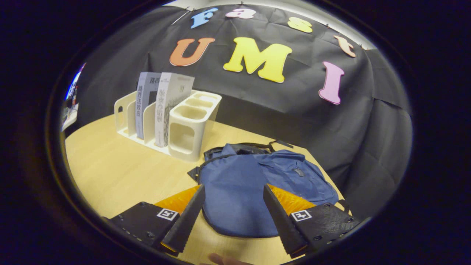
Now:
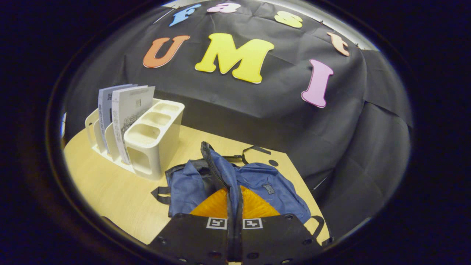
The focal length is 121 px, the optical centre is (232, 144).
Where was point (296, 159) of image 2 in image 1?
[316, 154]
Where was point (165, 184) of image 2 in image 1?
[204, 164]
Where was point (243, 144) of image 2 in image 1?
[268, 138]
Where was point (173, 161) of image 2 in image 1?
[208, 145]
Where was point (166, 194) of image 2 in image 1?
[204, 173]
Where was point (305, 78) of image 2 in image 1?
[321, 78]
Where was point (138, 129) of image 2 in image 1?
[182, 109]
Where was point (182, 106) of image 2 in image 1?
[220, 97]
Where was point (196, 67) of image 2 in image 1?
[225, 67]
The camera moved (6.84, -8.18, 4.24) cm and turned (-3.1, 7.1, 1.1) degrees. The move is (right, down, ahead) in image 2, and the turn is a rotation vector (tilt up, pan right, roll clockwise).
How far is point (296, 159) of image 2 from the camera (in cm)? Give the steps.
Match in image 1: (316, 154)
Lens distortion: too large to triangulate
Depth by eye: about 71.0 cm
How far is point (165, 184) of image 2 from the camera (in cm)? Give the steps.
Match in image 1: (204, 164)
Lens distortion: too large to triangulate
Depth by eye: about 30.0 cm
